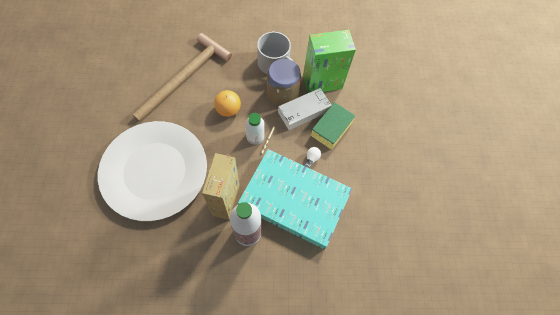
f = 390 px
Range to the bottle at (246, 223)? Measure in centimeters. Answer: 75.5
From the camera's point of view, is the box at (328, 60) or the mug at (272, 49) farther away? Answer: mug
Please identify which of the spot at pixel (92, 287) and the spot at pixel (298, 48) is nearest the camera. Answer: spot at pixel (92, 287)
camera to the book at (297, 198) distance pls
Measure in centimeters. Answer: 91.7
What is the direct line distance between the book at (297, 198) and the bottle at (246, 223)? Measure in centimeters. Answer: 19.6
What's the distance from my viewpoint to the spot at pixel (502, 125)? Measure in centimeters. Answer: 106.0
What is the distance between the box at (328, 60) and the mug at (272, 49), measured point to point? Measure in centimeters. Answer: 23.5
